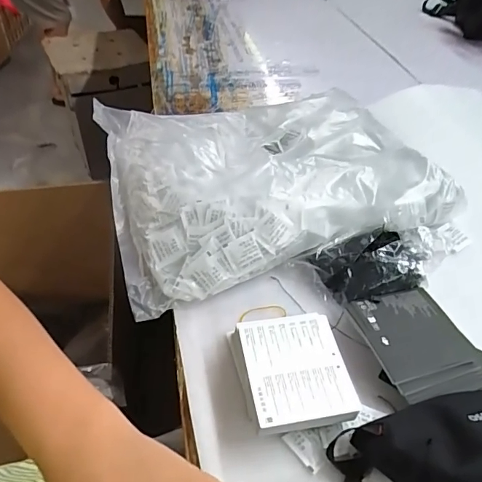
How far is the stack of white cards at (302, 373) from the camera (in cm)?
41.2
